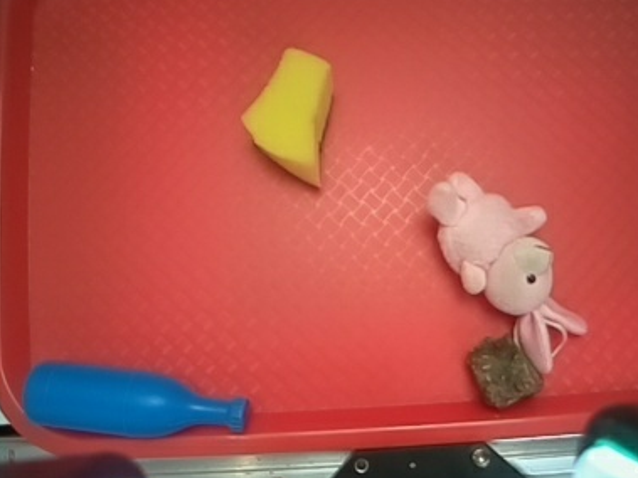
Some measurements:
Query: the blue bottle at (133, 401) broader than 16 mm
Reply YES or NO.
Result: YES
Query: How much is the distance from the red tray at (372, 386) to the pink plush animal at (495, 251)?
Result: about 97 mm
Query: The blue bottle at (133, 401), length end to end?
Result: about 119 mm
Query: Range to the green sponge at (292, 116)?
Result: about 298 mm
